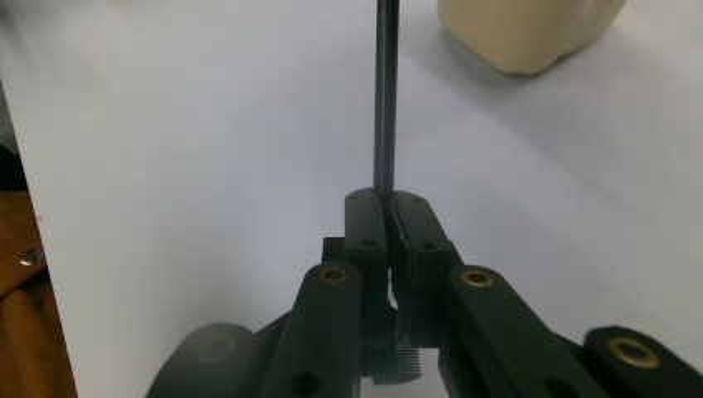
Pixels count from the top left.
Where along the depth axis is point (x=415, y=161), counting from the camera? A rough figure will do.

20 cm

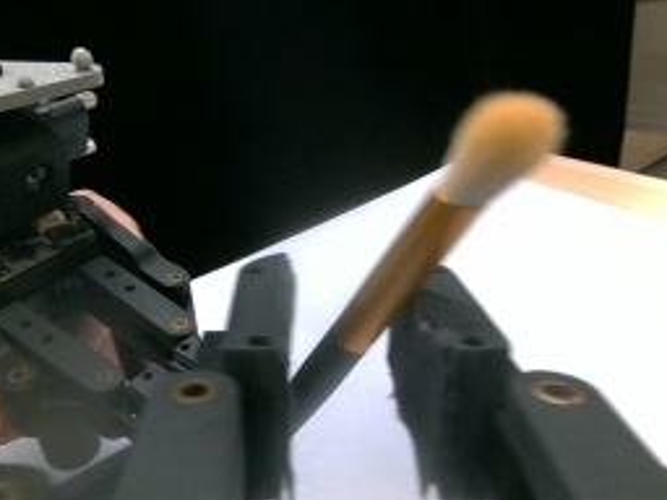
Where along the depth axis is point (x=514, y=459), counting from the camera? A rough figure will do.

7 cm

